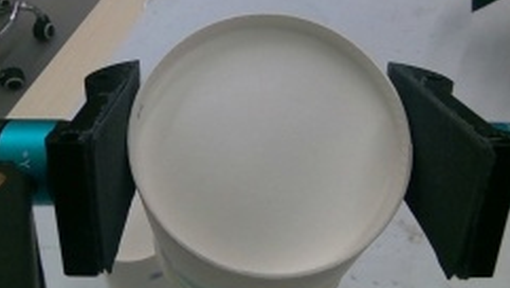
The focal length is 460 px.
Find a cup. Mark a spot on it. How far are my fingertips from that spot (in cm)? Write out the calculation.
Where the fingertips would meet: at (261, 121), depth: about 11.4 cm
Cup: at (265, 132), depth: about 7.8 cm
Ahead = object depth - fingertip depth = 7.8 - 11.4 = -3.6 cm
Right of the fingertips: about -0.2 cm
Down from the fingertips: about 0.0 cm
Total distance = sqrt(ahead^2 + right^2 + down^2) = sqrt((-3.6)^2 + (-0.2)^2 + 0.0^2) = 3.6 cm
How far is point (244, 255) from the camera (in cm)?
7.1
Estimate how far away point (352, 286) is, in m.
0.343
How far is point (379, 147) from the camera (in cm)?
7.8
